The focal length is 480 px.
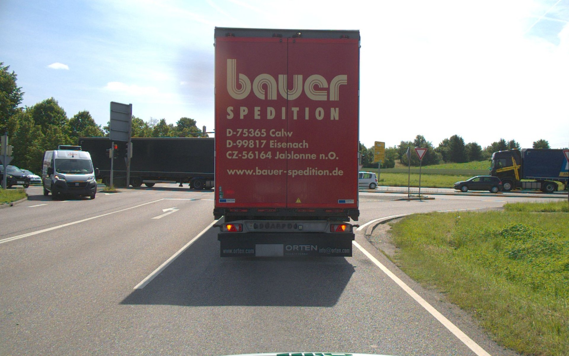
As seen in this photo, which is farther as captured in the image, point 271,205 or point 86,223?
point 86,223

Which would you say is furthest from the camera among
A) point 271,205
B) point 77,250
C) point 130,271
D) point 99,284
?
point 77,250

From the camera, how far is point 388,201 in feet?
90.5

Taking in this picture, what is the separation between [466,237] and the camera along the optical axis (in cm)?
1392

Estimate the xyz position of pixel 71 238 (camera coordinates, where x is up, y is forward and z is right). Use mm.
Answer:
(-1378, 10941, -4967)

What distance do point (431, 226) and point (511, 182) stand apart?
1381 inches

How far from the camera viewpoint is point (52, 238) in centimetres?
1071

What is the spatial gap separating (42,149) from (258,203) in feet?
258

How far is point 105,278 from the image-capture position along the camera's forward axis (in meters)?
6.94

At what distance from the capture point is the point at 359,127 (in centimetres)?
841

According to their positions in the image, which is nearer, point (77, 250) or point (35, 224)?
point (77, 250)

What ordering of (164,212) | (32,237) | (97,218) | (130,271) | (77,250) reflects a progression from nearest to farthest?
1. (130,271)
2. (77,250)
3. (32,237)
4. (97,218)
5. (164,212)

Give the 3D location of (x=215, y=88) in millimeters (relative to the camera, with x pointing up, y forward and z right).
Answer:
(1419, 8258, -1282)

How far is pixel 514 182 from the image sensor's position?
1840 inches

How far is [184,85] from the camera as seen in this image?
813 centimetres

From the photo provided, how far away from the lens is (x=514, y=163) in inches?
1824

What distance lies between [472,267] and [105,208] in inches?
612

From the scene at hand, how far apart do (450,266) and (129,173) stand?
3377 centimetres

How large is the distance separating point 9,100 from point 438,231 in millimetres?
30326

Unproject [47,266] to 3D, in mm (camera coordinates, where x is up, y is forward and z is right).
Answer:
(-1400, 7725, -3896)

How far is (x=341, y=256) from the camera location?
8.78m

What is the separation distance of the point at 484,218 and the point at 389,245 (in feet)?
25.1

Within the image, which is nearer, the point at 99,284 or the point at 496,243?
the point at 99,284
